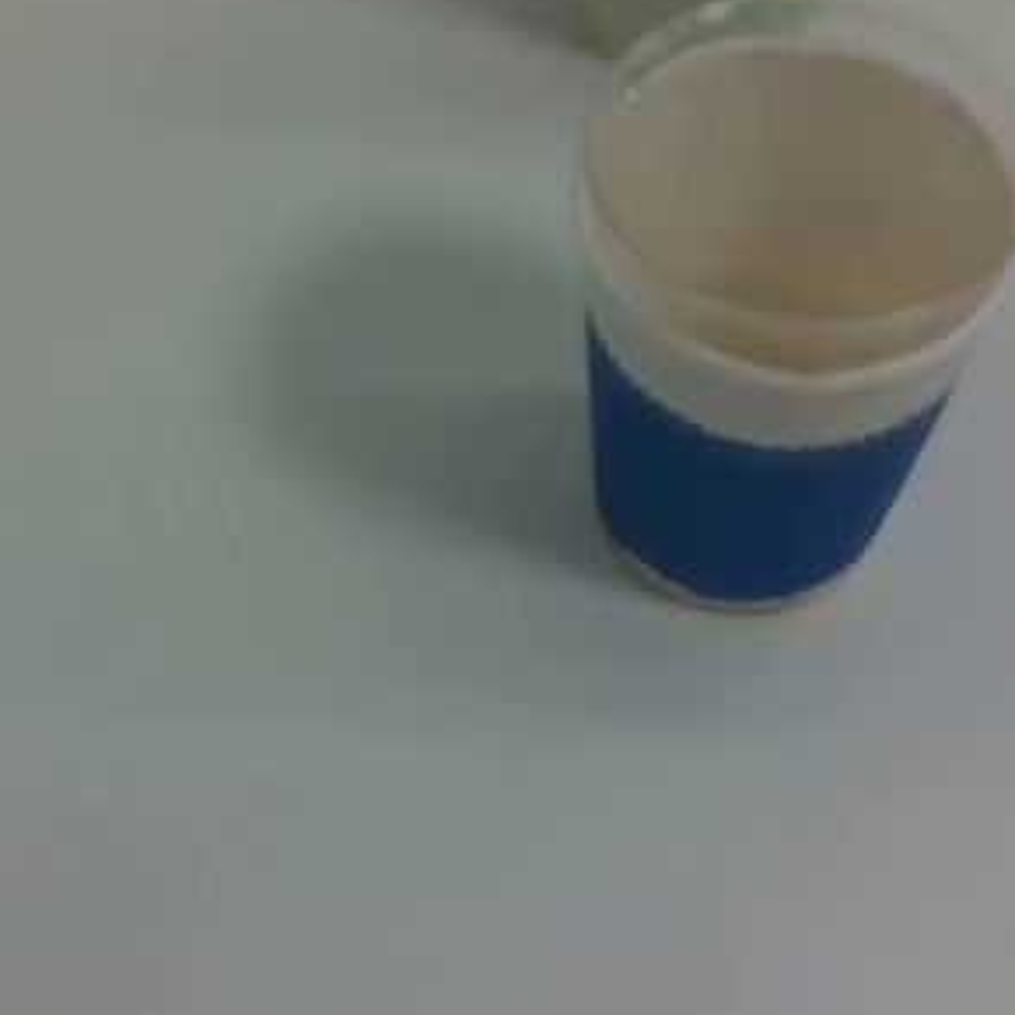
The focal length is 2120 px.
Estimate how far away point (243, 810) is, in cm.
38.8
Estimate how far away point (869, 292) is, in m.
0.38
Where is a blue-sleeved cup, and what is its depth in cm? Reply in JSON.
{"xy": [810, 176], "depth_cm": 37.8}
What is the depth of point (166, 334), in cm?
45.6
